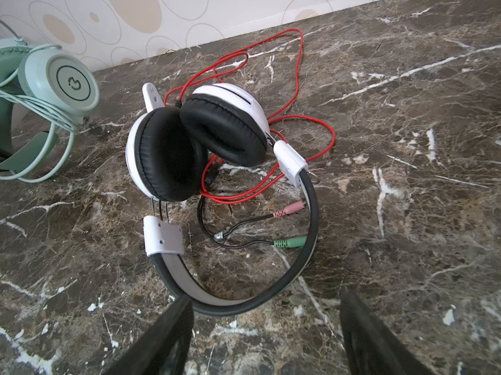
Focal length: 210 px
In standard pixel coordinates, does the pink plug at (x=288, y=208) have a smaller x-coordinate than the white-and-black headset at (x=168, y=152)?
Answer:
no
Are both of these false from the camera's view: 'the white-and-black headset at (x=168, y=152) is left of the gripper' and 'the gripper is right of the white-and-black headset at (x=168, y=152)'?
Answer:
no
